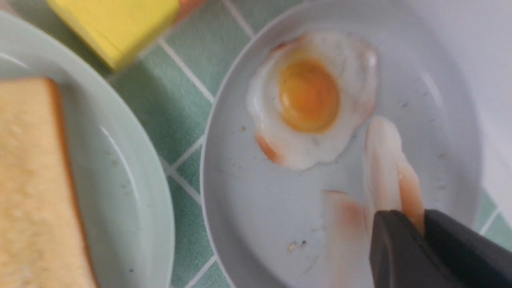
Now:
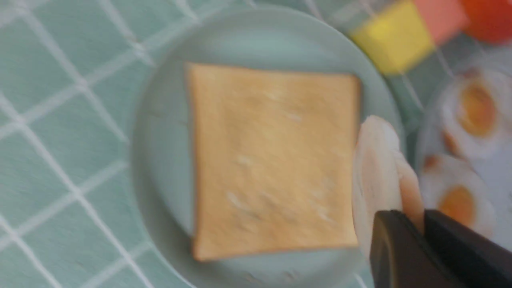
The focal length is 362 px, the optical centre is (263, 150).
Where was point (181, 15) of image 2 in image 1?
out of view
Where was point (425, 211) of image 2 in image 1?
on the gripper
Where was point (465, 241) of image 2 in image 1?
on the gripper
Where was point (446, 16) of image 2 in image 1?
out of view
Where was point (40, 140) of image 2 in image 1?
out of view
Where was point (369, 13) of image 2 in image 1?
out of view
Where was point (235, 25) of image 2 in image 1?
out of view
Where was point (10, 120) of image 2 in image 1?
out of view
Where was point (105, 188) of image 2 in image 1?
out of view
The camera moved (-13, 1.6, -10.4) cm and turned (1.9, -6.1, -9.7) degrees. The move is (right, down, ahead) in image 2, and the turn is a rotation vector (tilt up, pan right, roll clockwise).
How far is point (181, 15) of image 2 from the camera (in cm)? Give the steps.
Same point in image 1: out of view, so can't triangulate
Depth ≈ 23.9 cm
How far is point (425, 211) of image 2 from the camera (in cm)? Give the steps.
Same point in image 1: it moves with the camera, so can't triangulate
Depth ≈ 10.6 cm
